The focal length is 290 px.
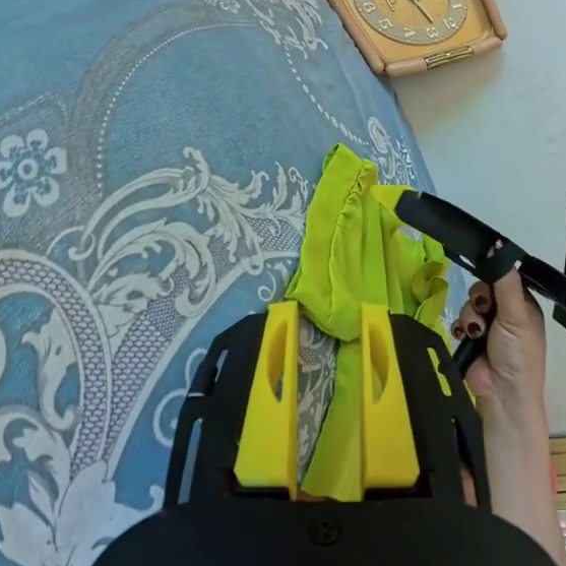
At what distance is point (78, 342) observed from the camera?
4.10 inches

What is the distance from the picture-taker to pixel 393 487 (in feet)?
0.174

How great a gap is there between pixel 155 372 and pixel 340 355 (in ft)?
0.513

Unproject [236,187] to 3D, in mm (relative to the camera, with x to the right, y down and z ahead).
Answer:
(-33, -65, 192)

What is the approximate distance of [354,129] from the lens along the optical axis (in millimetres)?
378

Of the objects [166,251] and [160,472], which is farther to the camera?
[166,251]

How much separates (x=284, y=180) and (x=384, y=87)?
0.558 meters

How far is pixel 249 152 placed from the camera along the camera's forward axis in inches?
8.16

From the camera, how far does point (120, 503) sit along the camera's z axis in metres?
0.091

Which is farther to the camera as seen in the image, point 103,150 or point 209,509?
point 103,150

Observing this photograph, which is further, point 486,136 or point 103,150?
point 486,136

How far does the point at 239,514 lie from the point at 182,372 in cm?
9.7

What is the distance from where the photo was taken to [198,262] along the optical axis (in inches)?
6.21

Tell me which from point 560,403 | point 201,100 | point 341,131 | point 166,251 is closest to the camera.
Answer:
point 166,251

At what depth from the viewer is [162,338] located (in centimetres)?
13.2

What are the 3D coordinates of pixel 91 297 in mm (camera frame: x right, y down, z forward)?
(-85, 4, 113)

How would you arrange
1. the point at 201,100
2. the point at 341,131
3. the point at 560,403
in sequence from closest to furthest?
the point at 201,100, the point at 341,131, the point at 560,403

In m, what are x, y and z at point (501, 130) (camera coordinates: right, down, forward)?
(0.567, -0.440, 0.571)

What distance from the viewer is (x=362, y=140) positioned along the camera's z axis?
0.393 m

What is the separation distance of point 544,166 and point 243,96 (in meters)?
0.844

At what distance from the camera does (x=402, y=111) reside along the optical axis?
2.169ft

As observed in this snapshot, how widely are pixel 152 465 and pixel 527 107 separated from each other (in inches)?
38.10

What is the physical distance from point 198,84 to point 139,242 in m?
0.130
